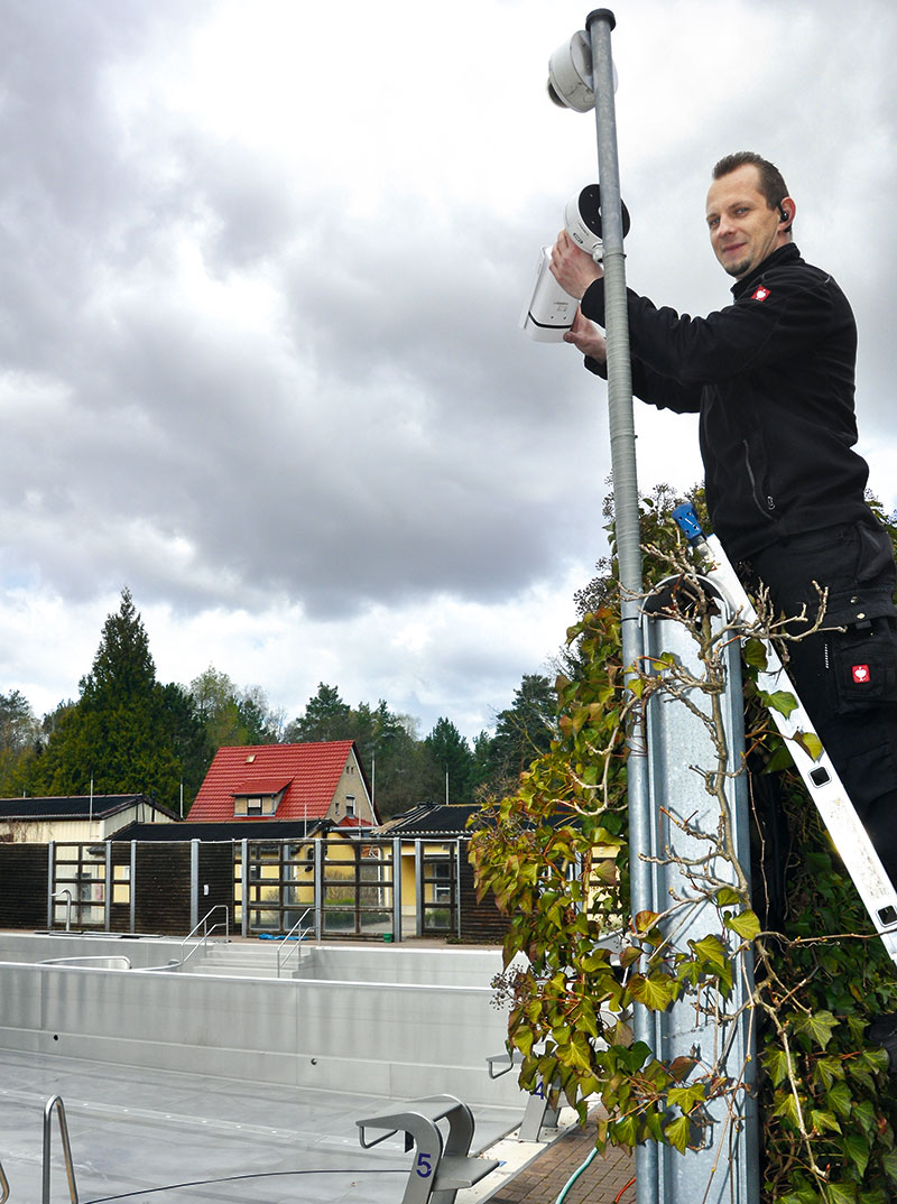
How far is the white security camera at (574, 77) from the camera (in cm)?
261.7
